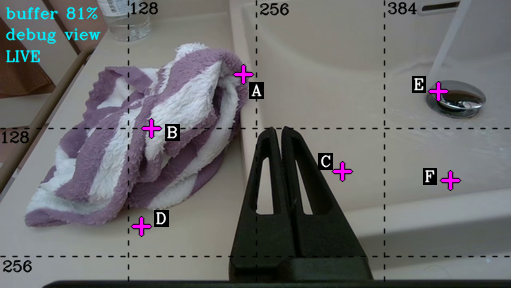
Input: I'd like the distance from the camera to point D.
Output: around 0.204 metres
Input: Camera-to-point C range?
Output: around 0.277 metres
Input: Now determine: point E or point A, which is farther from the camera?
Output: point E
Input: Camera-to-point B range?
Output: around 0.153 metres
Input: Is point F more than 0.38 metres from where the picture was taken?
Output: no
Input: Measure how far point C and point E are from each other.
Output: around 0.205 metres
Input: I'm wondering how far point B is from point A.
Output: around 0.074 metres
